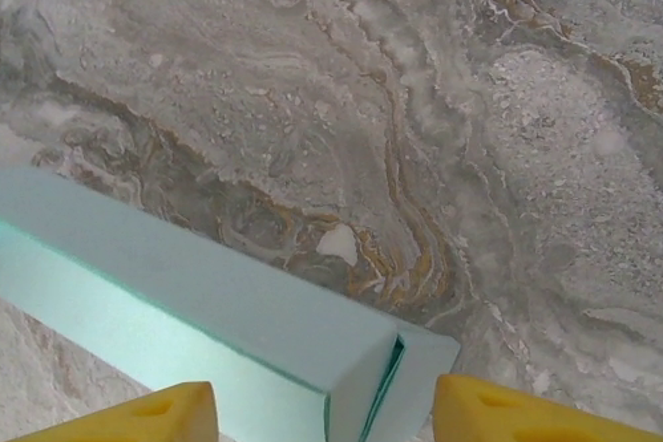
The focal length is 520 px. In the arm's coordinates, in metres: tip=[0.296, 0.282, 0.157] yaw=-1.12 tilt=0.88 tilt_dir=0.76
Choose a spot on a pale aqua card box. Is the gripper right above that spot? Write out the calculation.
Pale aqua card box: at (324, 380)
Where the gripper would land: (393, 406)
Offset right in the picture ~ -0.009 m
Offset up in the picture ~ 0.006 m
Picture right, in the arm's axes = (cos(yaw), sin(yaw)) = (cos(-1.12), sin(-1.12)) = (0.436, -0.900)
Picture up, in the arm's axes = (-sin(yaw), cos(yaw)) = (0.900, 0.436)
Move = offset right * picture right + offset up * picture up = -0.009 * (0.436, -0.900) + 0.006 * (0.900, 0.436) = (0.001, 0.011) m
New position = tip + move = (0.296, 0.282) + (0.001, 0.011) = (0.297, 0.293) m
Distance to move = sqrt(0.001**2 + 0.011**2) = 0.011 m
Lined up (within 0.02 m)? 0.011 < 0.02, so yes
